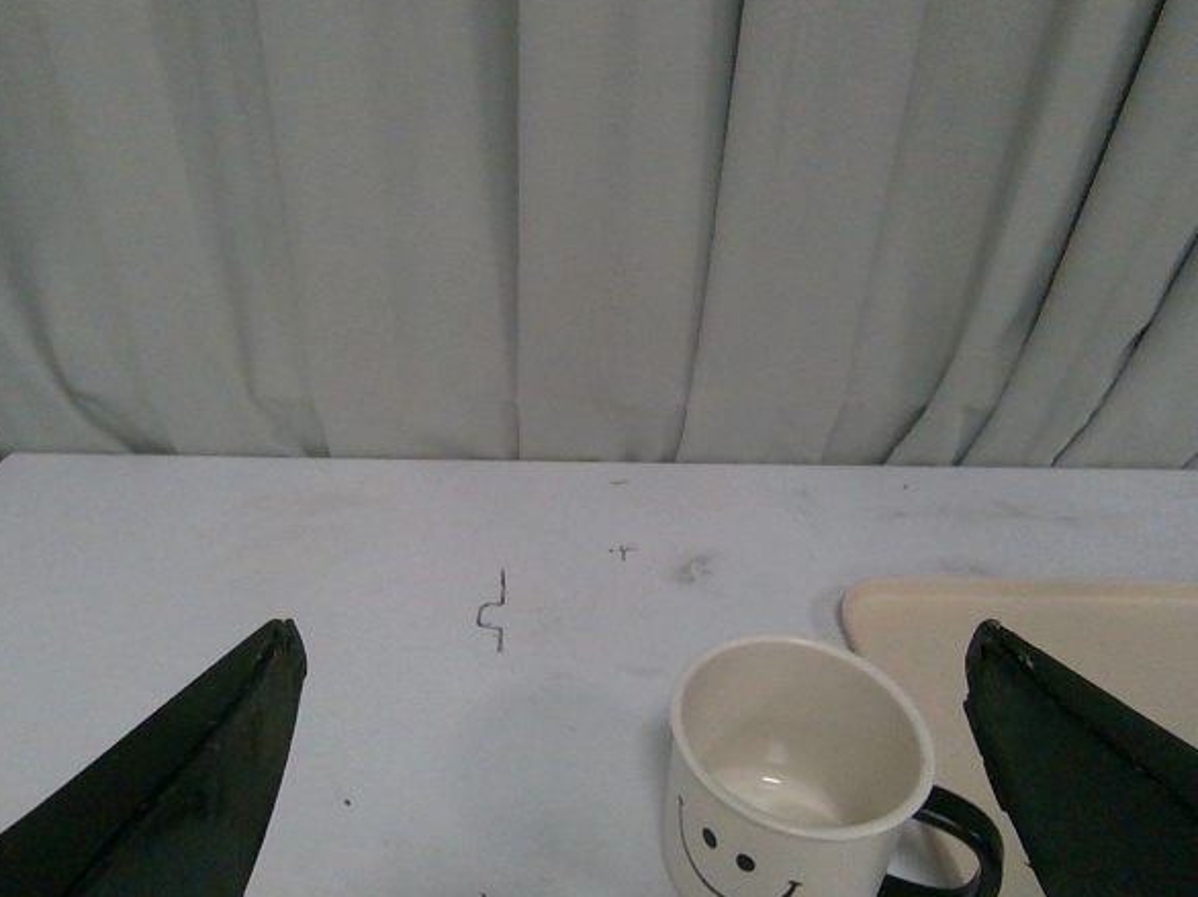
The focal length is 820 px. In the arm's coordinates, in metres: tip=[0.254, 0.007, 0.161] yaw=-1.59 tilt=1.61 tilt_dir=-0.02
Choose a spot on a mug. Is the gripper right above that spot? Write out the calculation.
Mug: pixel (800, 775)
Where the gripper would land: below the image
Offset right in the image ≈ 0.114 m
Offset up in the image ≈ 0.180 m
Image right, in the arm's axes = (cos(yaw), sin(yaw)) = (cos(-1.59), sin(-1.59)) = (-0.019, -1.000)
Image up, in the arm's axes = (-sin(yaw), cos(yaw)) = (1.000, -0.019)
Move = offset right · image right + offset up · image up = 0.114 · (-0.019, -1.000) + 0.180 · (1.000, -0.019) = (0.178, -0.117) m
New position = tip + move = (0.254, 0.007) + (0.178, -0.117) = (0.432, -0.110) m
Length of the move = √(0.178² + (-0.117)²) = 0.213 m
Lined up (within 0.02 m)? 0.213 ≥ 0.02, so no
